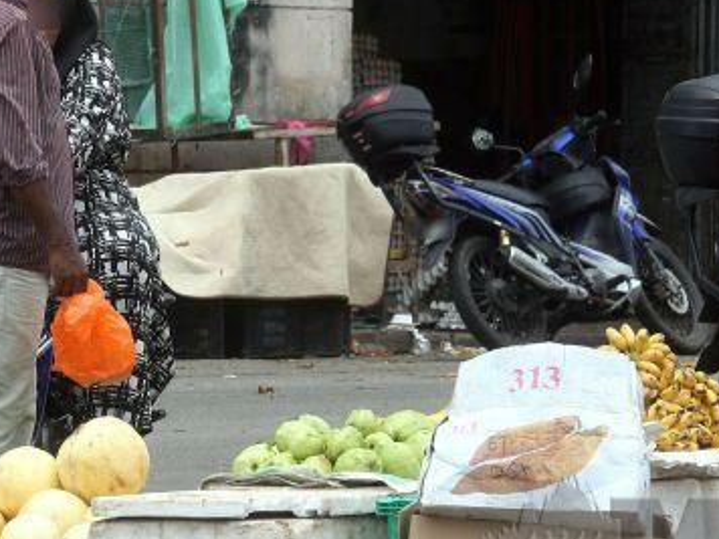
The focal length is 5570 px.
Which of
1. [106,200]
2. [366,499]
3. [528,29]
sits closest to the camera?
[366,499]

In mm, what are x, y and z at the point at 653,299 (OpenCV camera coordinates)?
(1611, 166, 30630)

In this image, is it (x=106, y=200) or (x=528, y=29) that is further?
(x=528, y=29)

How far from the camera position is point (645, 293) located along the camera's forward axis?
30425 mm

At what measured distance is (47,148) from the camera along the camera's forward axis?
1551 cm

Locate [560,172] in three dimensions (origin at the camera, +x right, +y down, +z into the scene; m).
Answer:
(1.11, -0.54, 30.87)

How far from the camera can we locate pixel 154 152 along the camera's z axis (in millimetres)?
31754

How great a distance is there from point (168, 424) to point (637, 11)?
15122mm

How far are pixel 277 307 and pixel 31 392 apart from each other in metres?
14.0

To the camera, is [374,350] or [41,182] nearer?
[41,182]

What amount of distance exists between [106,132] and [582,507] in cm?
415

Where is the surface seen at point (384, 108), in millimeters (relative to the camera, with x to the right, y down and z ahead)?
(136, -869, 29994)

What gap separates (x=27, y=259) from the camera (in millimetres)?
15579

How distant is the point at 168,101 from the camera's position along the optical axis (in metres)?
31.2

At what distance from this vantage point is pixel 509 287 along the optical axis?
2963 cm

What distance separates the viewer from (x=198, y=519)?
13.7m

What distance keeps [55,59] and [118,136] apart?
513 mm

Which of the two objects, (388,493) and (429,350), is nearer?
(388,493)

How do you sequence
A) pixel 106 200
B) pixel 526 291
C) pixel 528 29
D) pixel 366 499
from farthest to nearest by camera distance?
pixel 528 29
pixel 526 291
pixel 106 200
pixel 366 499

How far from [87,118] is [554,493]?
13.1 feet

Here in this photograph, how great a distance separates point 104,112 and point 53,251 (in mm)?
1793

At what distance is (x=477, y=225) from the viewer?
29.7 m

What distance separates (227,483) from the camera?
1494 cm
